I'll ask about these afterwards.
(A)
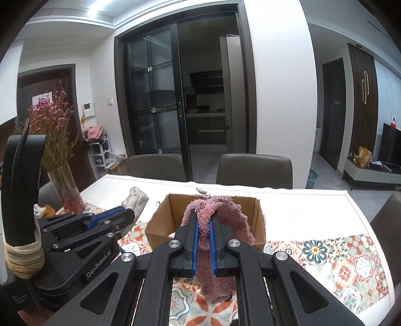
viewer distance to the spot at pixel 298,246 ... 35.5cm
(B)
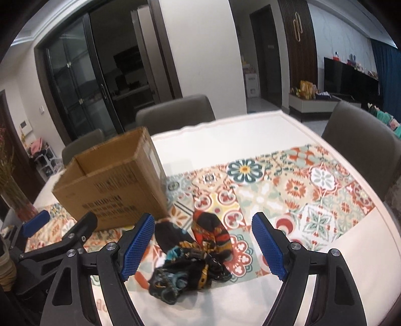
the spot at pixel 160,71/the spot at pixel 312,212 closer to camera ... The spot at pixel 312,212
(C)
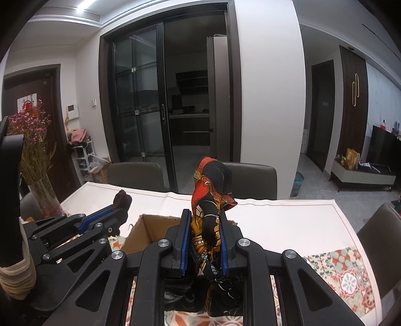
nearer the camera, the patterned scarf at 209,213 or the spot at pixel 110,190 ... The patterned scarf at 209,213
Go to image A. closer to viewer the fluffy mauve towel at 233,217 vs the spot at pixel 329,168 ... The fluffy mauve towel at 233,217
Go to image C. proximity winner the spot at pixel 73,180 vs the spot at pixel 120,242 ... The spot at pixel 120,242
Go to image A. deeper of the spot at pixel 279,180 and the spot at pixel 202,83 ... The spot at pixel 202,83
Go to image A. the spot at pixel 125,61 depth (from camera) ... 137.0cm
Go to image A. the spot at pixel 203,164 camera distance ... 275.1cm
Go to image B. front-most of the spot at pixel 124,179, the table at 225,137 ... The spot at pixel 124,179
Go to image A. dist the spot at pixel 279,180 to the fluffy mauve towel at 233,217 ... 65.0cm
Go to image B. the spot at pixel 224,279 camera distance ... 19.2cm
